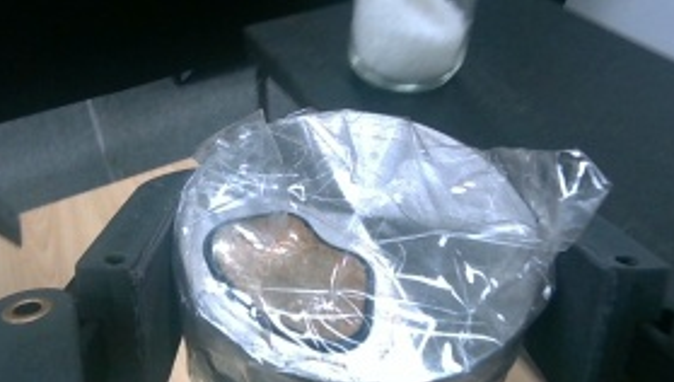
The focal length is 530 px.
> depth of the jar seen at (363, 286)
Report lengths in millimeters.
73
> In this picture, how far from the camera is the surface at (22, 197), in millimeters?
1340
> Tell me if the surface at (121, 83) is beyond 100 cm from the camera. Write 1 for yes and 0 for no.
1
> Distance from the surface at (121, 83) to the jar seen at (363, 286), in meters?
1.362
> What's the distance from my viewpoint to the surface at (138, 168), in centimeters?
143.4
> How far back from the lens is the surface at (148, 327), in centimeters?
7.3
